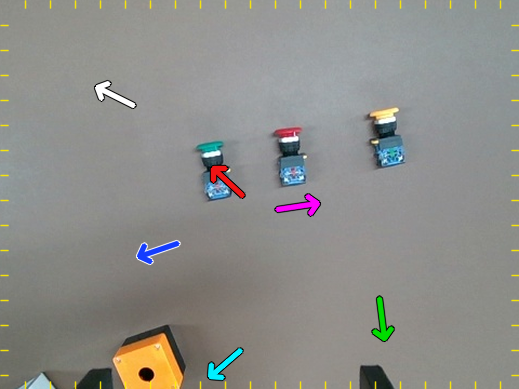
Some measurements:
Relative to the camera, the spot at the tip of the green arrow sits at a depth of 0.631 m.
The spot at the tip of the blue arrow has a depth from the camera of 0.611 m.
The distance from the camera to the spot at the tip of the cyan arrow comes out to 0.633 m.
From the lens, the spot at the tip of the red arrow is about 0.581 m away.
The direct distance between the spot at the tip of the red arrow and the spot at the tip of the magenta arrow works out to 0.157 m.
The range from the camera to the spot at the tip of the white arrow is 0.584 m.
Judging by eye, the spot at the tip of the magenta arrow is 0.607 m from the camera.
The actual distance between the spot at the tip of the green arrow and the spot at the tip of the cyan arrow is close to 0.277 m.
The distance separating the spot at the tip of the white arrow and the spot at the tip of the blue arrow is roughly 0.245 m.
